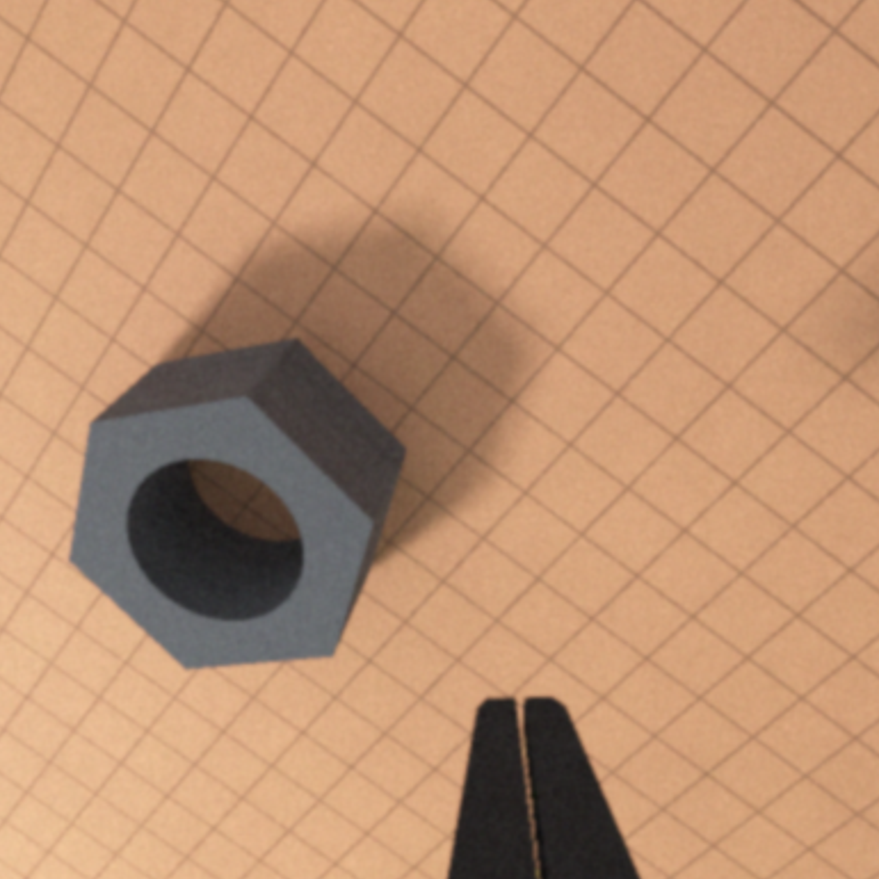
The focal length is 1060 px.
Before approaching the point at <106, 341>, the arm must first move 5.6 cm left and 1.6 cm up.
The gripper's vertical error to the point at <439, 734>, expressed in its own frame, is 4.5 cm down.
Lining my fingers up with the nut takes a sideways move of 4.1 cm left.
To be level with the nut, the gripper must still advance 3.6 cm.
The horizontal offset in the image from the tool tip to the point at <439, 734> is 0.7 cm left.
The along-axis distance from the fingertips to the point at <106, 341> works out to 5.4 cm.
